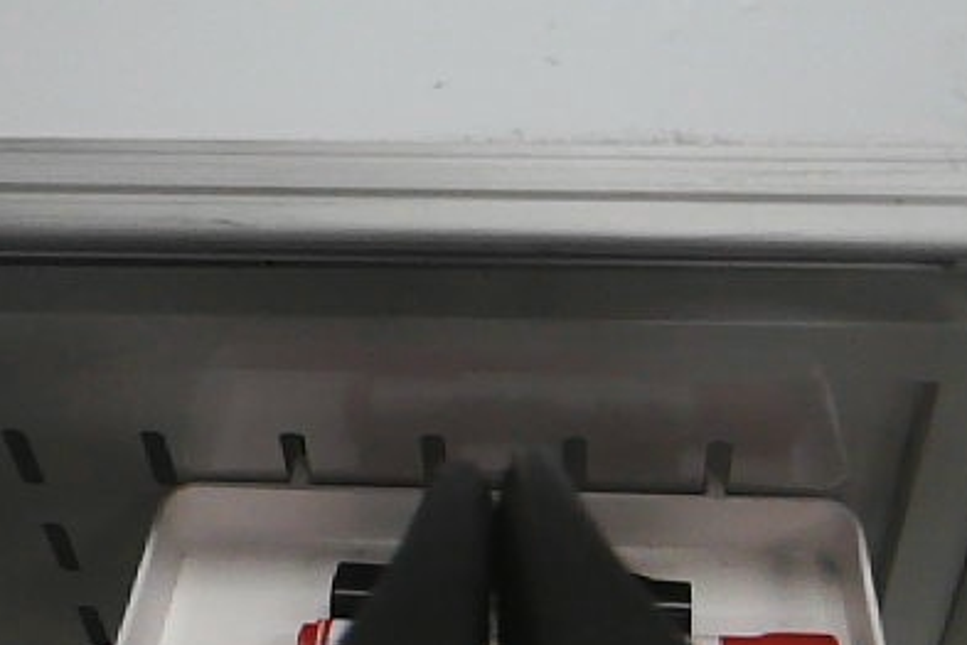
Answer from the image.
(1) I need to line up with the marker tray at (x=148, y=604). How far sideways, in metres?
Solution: left 0.094 m
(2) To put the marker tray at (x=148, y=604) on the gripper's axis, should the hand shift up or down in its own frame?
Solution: down
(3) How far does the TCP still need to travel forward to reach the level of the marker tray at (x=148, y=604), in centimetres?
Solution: 17.4 cm
